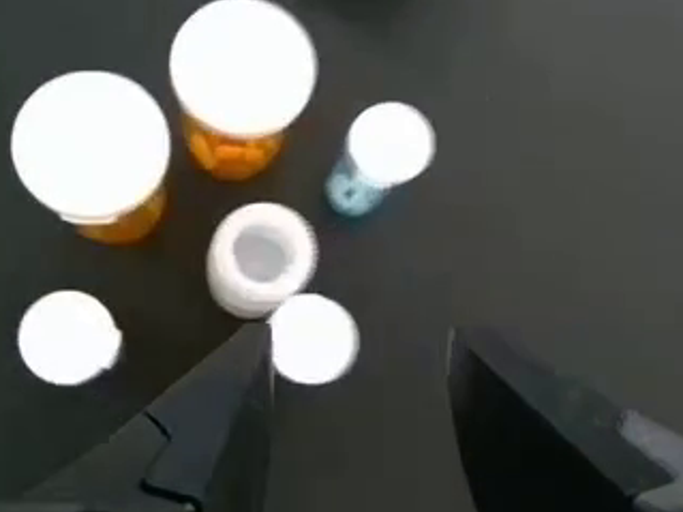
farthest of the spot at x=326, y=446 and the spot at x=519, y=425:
spot at x=326, y=446
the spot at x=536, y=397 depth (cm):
8.0
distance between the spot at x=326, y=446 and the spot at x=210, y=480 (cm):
21.1
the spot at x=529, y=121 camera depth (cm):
30.6
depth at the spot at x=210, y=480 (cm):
6.3
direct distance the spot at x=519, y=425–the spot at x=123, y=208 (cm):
15.2
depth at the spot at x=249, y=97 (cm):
21.5
